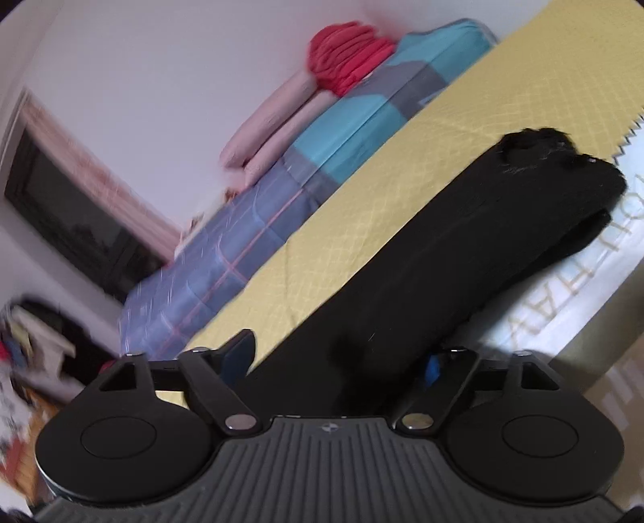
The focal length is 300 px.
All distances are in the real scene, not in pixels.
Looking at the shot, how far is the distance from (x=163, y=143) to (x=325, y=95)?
2.696 ft

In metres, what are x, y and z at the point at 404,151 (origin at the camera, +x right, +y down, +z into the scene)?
(0.075, -0.110, 0.282)

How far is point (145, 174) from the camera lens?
4.221 ft

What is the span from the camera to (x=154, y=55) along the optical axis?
99.4 centimetres

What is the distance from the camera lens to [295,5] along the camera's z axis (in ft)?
3.252

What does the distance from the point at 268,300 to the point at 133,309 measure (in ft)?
3.906

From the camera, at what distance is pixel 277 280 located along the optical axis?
0.328 metres

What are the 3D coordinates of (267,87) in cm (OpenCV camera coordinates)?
(-28.3, -79.0, 118.5)

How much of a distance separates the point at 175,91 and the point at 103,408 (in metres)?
1.509

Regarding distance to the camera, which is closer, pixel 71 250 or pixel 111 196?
pixel 111 196

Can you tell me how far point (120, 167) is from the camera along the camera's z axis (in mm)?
1233

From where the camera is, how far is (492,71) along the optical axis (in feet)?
0.806

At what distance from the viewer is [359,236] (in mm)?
252

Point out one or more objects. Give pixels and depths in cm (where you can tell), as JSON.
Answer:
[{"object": "pants", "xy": [463, 250]}, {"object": "printed sheet", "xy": [564, 290], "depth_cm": 9.9}]

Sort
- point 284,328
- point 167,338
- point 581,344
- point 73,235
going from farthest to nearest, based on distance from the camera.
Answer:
point 73,235
point 167,338
point 284,328
point 581,344

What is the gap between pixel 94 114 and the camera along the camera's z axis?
1.056 metres

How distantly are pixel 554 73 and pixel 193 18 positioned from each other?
147.8 centimetres

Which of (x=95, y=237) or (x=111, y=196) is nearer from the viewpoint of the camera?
(x=111, y=196)
